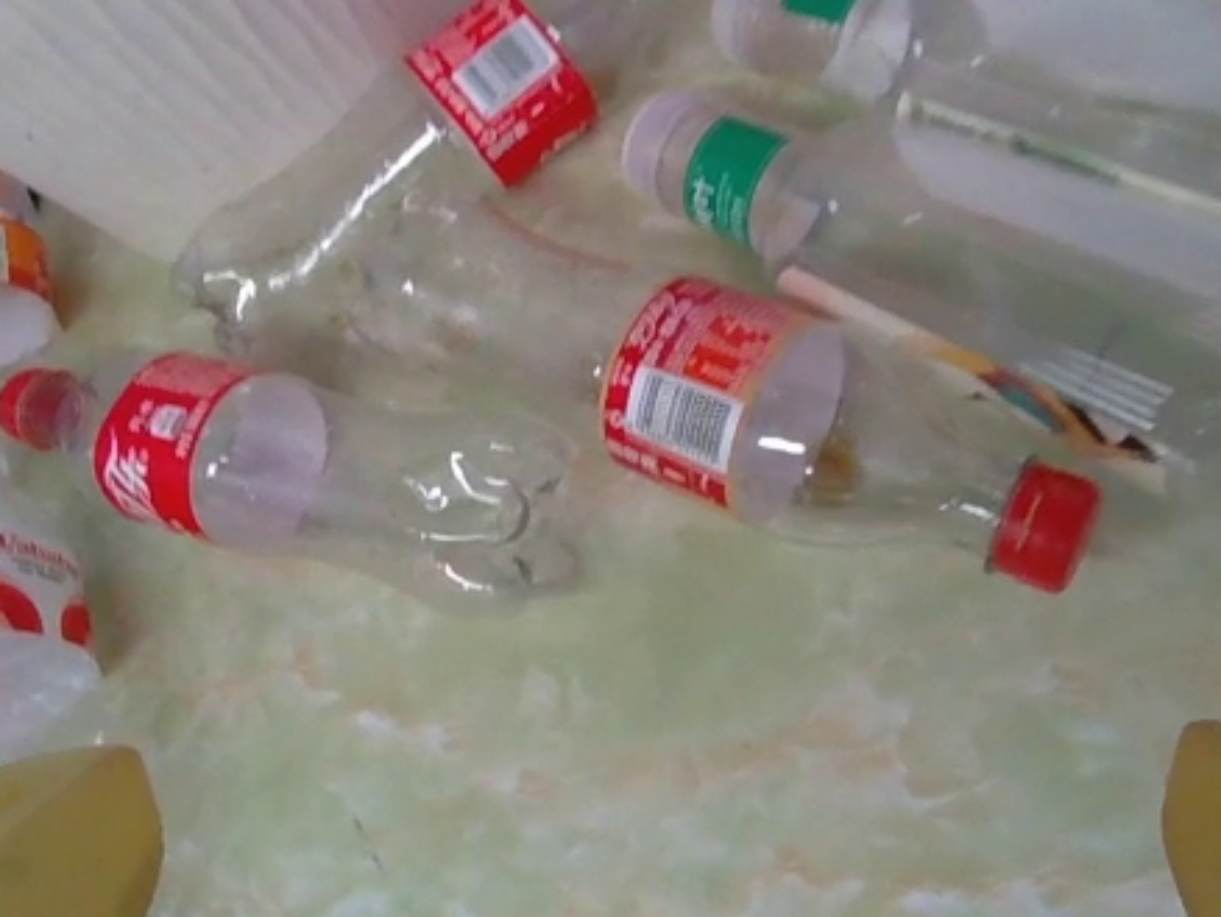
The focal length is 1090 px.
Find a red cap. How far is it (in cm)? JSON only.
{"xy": [1055, 503], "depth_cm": 26.0}
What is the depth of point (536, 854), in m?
0.31
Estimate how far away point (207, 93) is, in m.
0.38
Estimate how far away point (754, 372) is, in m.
0.28
